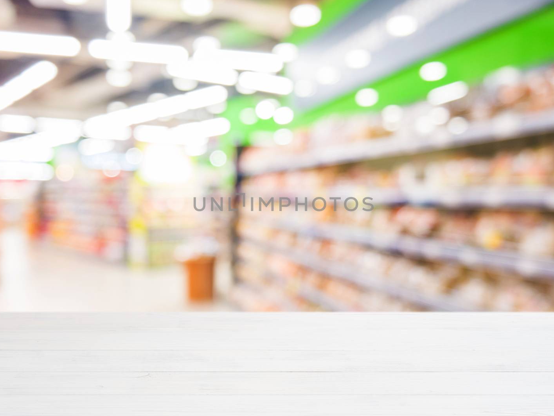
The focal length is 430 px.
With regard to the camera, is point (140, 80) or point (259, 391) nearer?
point (259, 391)

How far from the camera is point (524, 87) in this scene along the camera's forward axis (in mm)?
2388

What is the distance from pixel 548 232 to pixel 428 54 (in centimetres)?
184

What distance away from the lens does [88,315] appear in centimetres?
89

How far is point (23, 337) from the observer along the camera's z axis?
30.7 inches

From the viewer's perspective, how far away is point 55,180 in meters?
14.4

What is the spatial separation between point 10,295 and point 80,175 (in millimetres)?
7168

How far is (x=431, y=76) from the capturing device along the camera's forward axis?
3674 millimetres

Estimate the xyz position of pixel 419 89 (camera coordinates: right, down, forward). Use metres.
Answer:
(1.30, -1.07, 3.87)

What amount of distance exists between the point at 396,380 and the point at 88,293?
7.03m

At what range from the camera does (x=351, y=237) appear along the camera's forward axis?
359 centimetres

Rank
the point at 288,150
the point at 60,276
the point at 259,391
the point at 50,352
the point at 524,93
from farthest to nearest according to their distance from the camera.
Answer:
the point at 60,276 > the point at 288,150 > the point at 524,93 > the point at 50,352 > the point at 259,391

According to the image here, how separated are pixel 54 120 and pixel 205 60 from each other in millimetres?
9425

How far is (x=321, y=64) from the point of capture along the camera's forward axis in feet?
16.7

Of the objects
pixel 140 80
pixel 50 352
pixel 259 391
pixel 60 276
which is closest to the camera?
pixel 259 391

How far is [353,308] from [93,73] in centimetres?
977

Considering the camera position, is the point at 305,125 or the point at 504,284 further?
the point at 305,125

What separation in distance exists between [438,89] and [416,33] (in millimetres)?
497

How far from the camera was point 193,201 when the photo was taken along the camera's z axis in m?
9.12

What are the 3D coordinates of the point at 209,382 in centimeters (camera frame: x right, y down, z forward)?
(-9, 25, 61)

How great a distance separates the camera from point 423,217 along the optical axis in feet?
9.84

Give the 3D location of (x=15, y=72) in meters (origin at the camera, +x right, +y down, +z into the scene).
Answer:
(-5.99, -3.11, 9.88)
